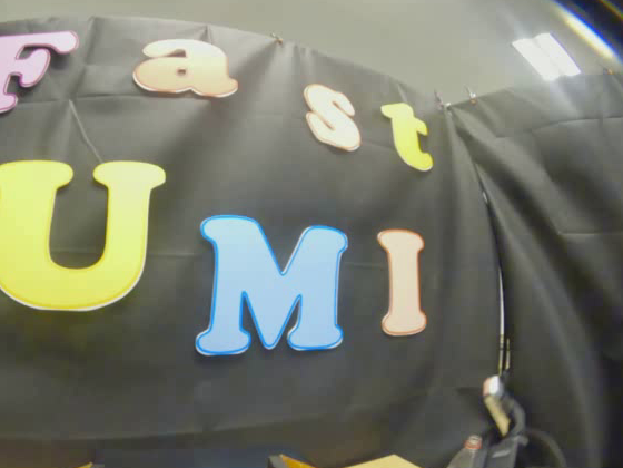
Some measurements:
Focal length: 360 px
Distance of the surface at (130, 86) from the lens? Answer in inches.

26.1 in

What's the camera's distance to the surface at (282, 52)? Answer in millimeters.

917 mm

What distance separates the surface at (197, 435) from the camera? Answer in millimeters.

561 mm

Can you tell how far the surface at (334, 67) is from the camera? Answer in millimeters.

1007 mm

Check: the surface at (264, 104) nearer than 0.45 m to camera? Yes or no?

no

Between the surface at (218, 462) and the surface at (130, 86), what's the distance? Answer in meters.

0.849 m

